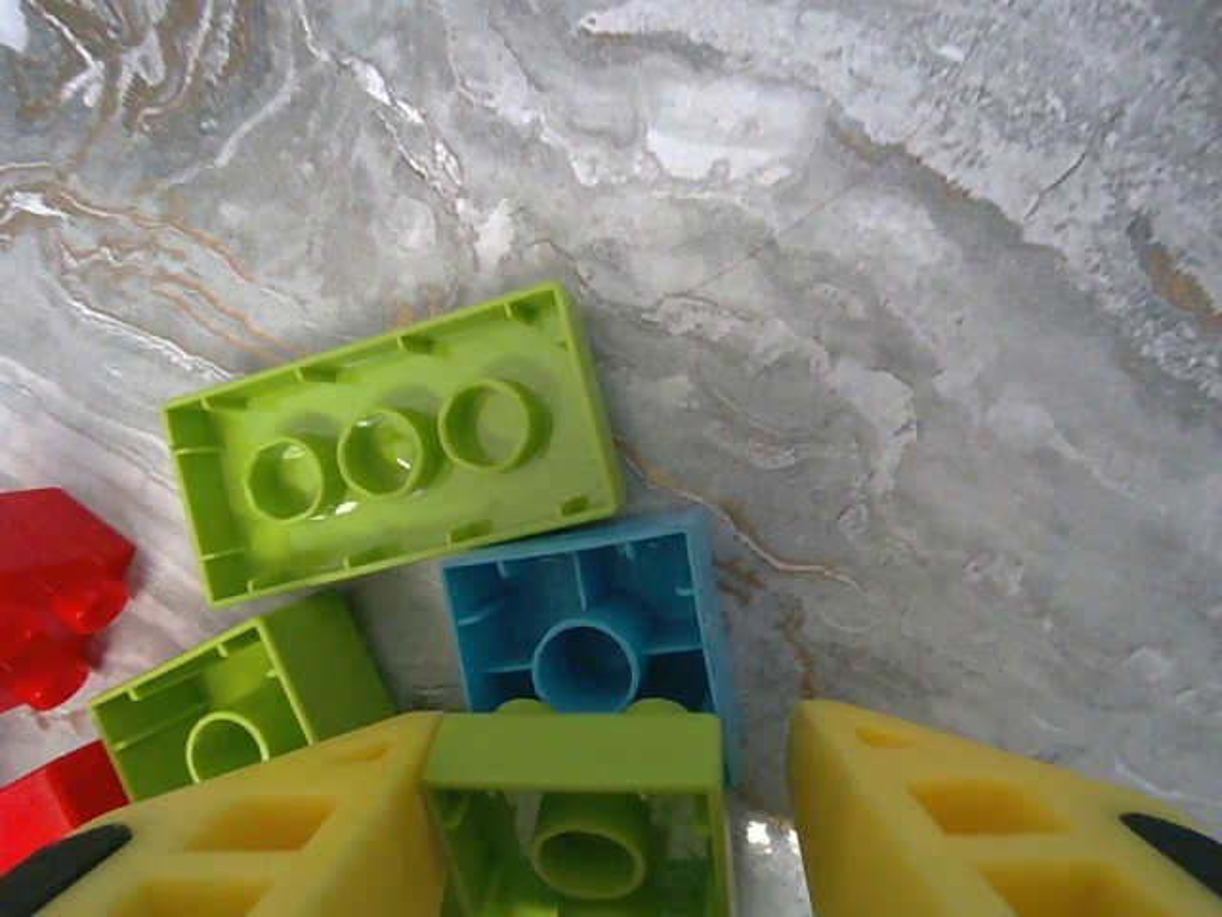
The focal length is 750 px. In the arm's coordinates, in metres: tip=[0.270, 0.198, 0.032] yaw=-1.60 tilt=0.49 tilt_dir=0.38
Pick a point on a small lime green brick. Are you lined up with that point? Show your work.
Small lime green brick: at (573, 755)
Spot straight below the gripper: (622, 741)
Gap right in the image ≈ -0.003 m
Gap up in the image ≈ 0.002 m
Image right, in the arm's axes = (cos(yaw), sin(yaw)) = (cos(-1.60), sin(-1.60)) = (-0.029, -1.000)
Image up, in the arm's axes = (-sin(yaw), cos(yaw)) = (1.000, -0.029)
Move = gap right × image right + gap up × image up = -0.003 × (-0.029, -1.000) + 0.002 × (1.000, -0.029) = (0.002, 0.003) m
Target = tip + move = (0.270, 0.198) + (0.002, 0.003) = (0.272, 0.201) m
Distance to move = √(0.002² + 0.003²) = 0.004 m
Lined up (within 0.02 m)? 0.004 < 0.02, so yes
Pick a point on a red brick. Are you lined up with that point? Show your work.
Red brick: at (48, 593)
Spot straight below the gripper: (622, 741)
Gap right in the image ≈ -0.088 m
Gap up in the image ≈ 0.017 m
Image right, in the arm's axes = (cos(yaw), sin(yaw)) = (cos(-1.60), sin(-1.60)) = (-0.029, -1.000)
Image up, in the arm's axes = (-sin(yaw), cos(yaw)) = (1.000, -0.029)
Move = gap right × image right + gap up × image up = -0.088 × (-0.029, -1.000) + 0.017 × (1.000, -0.029) = (0.020, 0.088) m
Target = tip + move = (0.270, 0.198) + (0.020, 0.088) = (0.290, 0.286) m
Distance to move = √(0.020² + 0.088²) = 0.090 m
Lined up (within 0.02 m)? 0.090 ≥ 0.02, so no
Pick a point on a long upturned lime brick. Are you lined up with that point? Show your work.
Long upturned lime brick: at (392, 440)
Spot straight below the gripper: (622, 741)
Gap right in the image ≈ -0.036 m
Gap up in the image ≈ 0.039 m
Image right, in the arm's axes = (cos(yaw), sin(yaw)) = (cos(-1.60), sin(-1.60)) = (-0.029, -1.000)
Image up, in the arm's axes = (-sin(yaw), cos(yaw)) = (1.000, -0.029)
Move = gap right × image right + gap up × image up = -0.036 × (-0.029, -1.000) + 0.039 × (1.000, -0.029) = (0.040, 0.035) m
Target = tip + move = (0.270, 0.198) + (0.040, 0.035) = (0.310, 0.233) m
Distance to move = √(0.040² + 0.035²) = 0.053 m
Lined up (within 0.02 m)? 0.053 ≥ 0.02, so no
